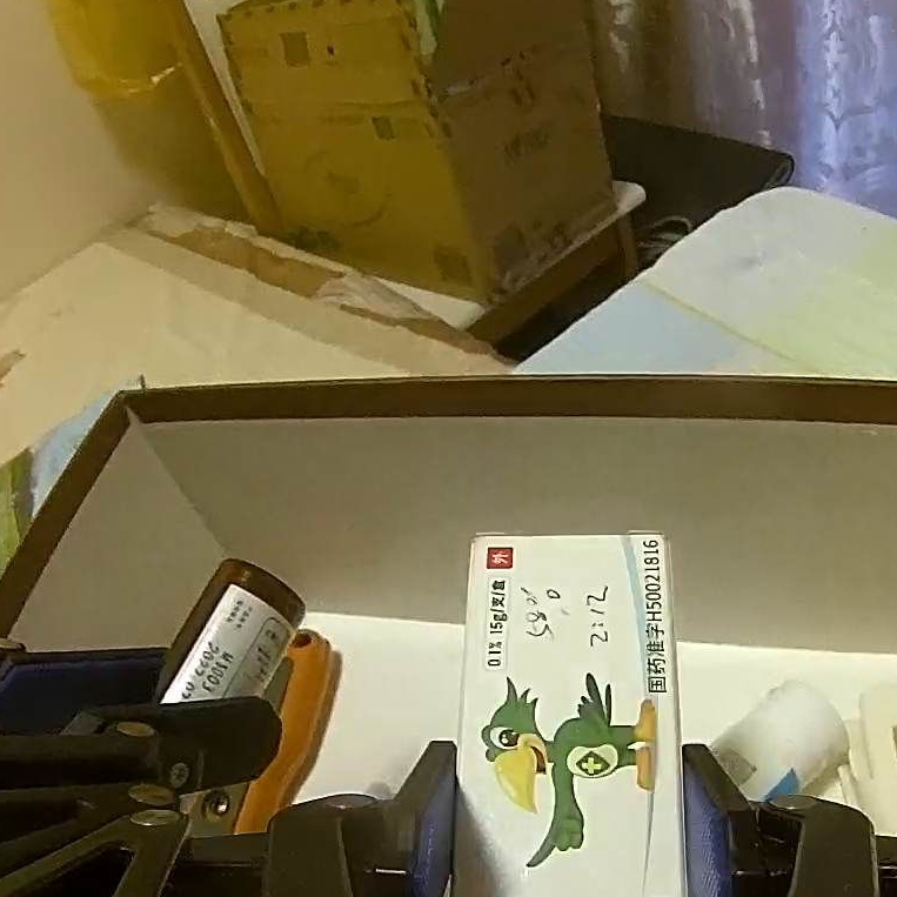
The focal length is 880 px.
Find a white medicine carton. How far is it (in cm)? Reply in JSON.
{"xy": [567, 825], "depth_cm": 12.6}
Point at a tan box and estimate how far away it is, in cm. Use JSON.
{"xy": [423, 114], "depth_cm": 83.4}
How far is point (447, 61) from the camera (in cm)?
79.4
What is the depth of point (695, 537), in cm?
24.4
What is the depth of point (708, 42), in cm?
133.7
